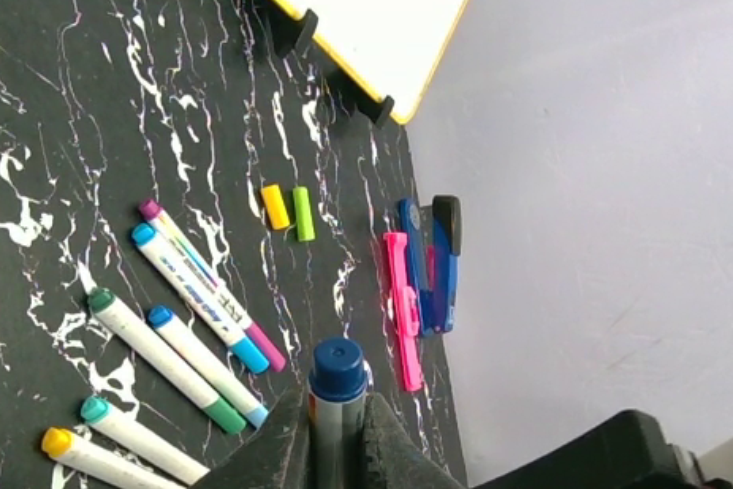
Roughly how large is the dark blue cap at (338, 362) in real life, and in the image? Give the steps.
True size ≈ 1.1 cm
Edges: (338, 339), (338, 401)
Size in pixels = 401 - 339 = 62 px
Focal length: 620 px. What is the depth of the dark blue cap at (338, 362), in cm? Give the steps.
Distance = focal length × true size / size in pixels = 620 × 1.1 / 62 = 11.0 cm
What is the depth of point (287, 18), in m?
0.471
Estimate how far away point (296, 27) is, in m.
0.460
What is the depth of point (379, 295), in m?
0.595
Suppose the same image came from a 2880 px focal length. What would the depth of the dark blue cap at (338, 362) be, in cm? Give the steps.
Distance = focal length × true size / size in pixels = 2880 × 1.1 / 62 = 51.1 cm
